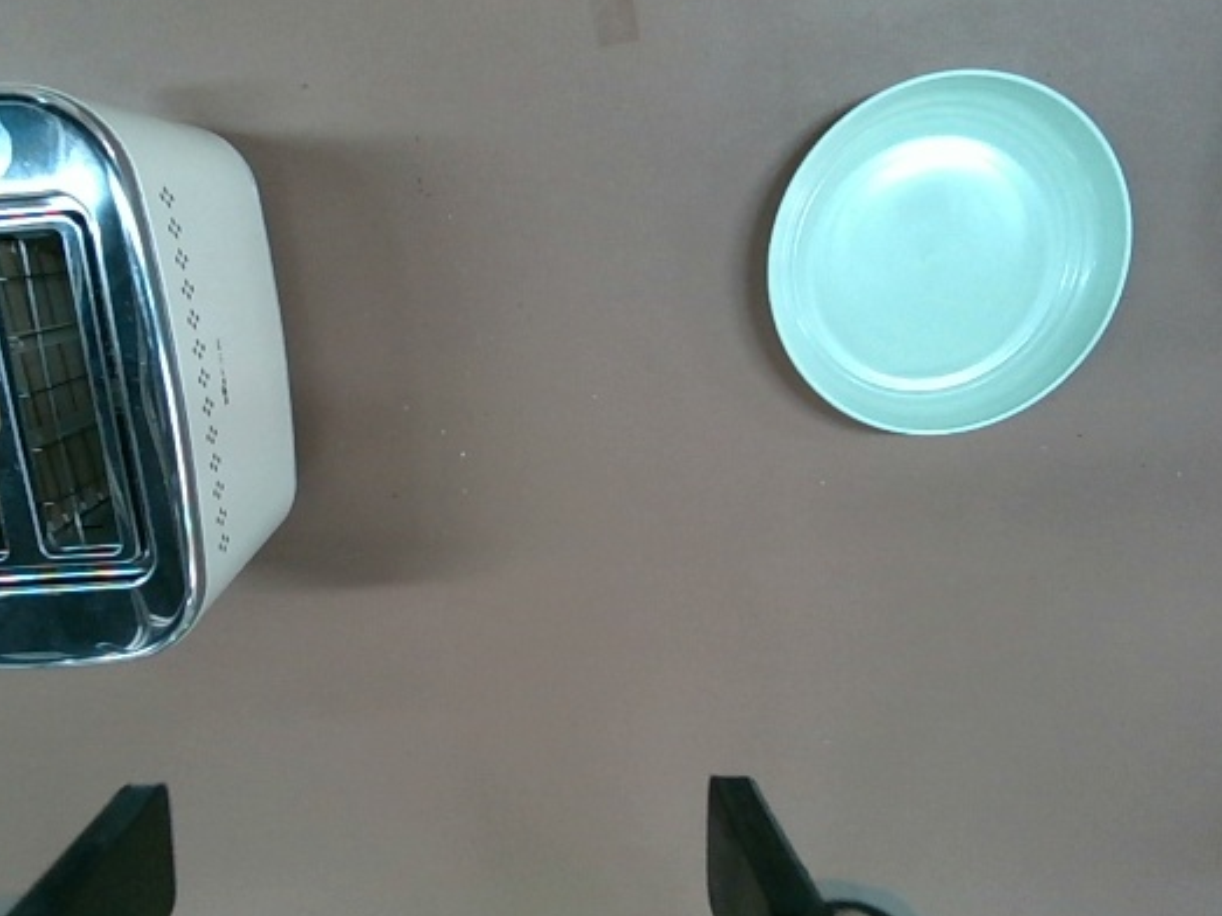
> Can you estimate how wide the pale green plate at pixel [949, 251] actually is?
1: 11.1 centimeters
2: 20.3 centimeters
2
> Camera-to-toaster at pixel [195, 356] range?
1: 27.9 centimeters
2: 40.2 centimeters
2
